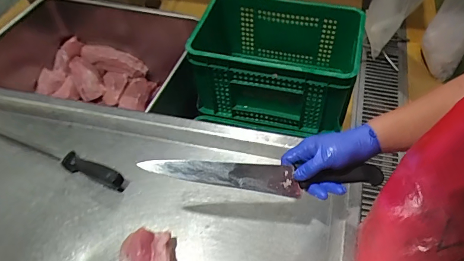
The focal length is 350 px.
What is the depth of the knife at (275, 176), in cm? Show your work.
Edge pixels: (142, 168), (384, 175)
True size across the line of sight ~ 36.3 cm
Size in the image = sqrt((384 - 142)**2 + (175 - 168)**2) = 242 px
Depth = focal length * true size / size in the image = 350 * 36.3 / 242 = 52.5 cm
